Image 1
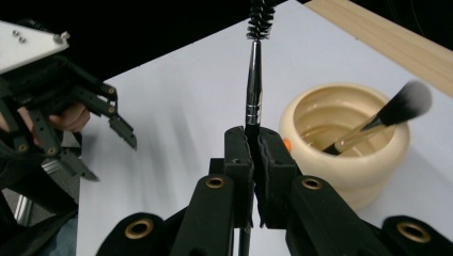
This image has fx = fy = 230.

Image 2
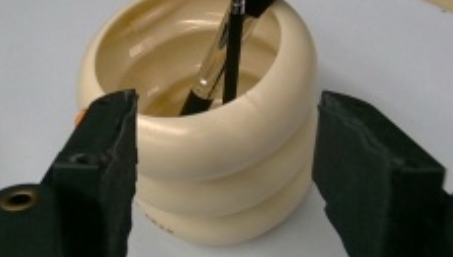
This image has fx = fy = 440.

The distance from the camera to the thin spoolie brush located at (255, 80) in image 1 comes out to 9 cm.
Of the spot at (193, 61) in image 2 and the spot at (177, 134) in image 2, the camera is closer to the spot at (177, 134) in image 2.
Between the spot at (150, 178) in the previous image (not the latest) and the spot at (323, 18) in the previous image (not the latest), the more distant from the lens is the spot at (323, 18) in the previous image (not the latest).
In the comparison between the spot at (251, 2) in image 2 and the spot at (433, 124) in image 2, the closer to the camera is the spot at (251, 2) in image 2.
